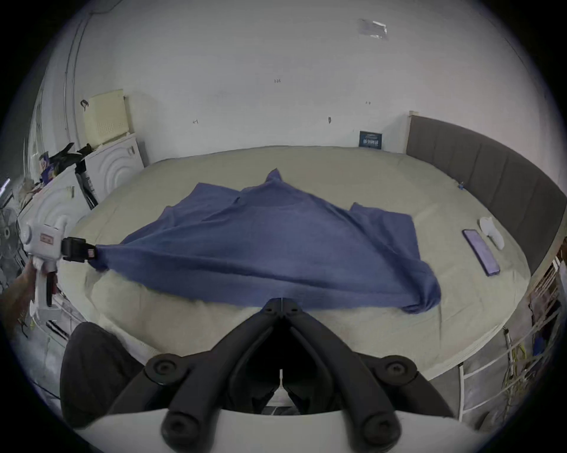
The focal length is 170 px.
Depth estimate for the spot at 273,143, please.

1091 millimeters

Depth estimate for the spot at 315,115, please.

952 millimeters

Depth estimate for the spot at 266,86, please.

852 millimeters

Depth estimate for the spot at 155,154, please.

1162 millimeters

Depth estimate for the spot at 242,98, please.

906 millimeters

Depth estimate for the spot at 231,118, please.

995 millimeters

